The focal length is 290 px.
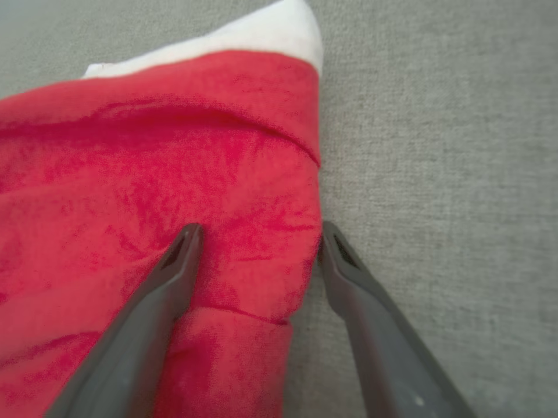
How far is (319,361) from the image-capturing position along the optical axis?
0.295 feet

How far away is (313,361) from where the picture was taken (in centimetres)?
9.0

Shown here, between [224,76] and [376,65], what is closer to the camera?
[224,76]

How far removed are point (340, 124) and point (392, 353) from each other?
8.0 cm

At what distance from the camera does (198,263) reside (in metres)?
0.10

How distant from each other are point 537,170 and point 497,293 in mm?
40

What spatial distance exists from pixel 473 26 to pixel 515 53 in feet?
0.06

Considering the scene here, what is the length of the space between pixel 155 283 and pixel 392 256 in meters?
0.07

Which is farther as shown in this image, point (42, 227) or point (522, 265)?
point (42, 227)

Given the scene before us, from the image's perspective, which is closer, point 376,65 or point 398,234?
point 398,234

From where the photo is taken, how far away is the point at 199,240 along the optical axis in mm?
100

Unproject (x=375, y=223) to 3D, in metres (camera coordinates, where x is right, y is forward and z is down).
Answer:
(0.031, 0.098, 0.005)

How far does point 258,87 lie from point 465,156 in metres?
0.07

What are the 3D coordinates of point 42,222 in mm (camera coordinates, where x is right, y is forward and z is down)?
(-104, 114, 6)

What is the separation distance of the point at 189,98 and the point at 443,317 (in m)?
0.10

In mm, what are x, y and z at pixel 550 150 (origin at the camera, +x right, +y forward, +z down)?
(83, 93, -18)

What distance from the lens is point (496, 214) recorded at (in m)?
0.09

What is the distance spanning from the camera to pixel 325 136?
11.3cm

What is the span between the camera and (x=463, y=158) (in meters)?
0.10

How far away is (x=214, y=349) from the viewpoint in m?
0.08

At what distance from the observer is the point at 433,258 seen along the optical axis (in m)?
0.09
